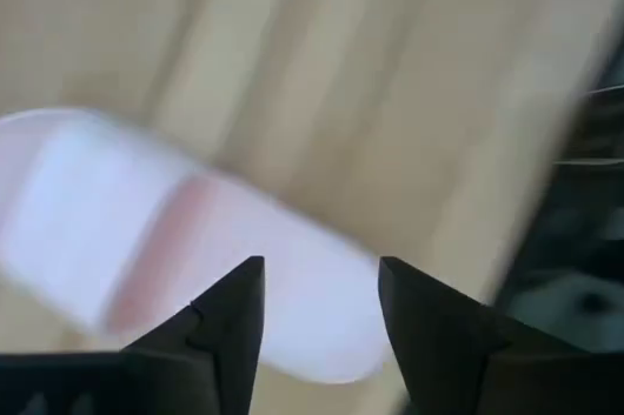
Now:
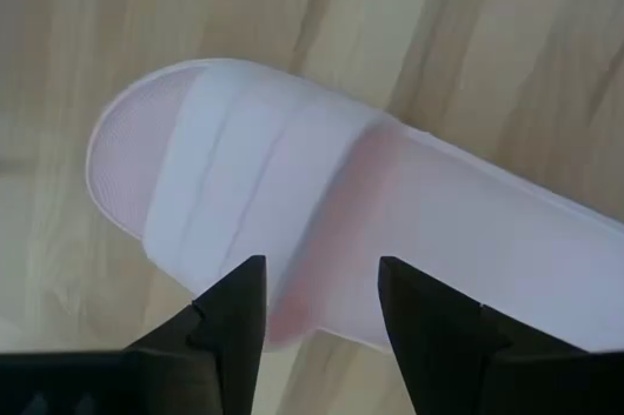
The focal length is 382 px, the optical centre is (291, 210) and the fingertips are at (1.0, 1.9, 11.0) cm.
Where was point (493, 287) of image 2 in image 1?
[280, 290]
